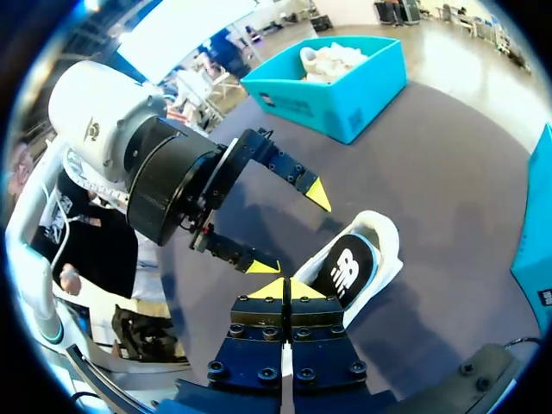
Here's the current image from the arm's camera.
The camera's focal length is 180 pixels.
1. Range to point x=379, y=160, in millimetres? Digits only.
294
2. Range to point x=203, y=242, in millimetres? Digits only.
167
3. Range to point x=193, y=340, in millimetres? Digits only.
319
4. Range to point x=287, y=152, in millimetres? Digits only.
408
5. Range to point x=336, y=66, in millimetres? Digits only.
361
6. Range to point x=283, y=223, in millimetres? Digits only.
337
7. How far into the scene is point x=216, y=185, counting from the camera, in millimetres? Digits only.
140
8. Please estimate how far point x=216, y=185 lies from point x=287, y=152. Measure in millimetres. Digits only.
298
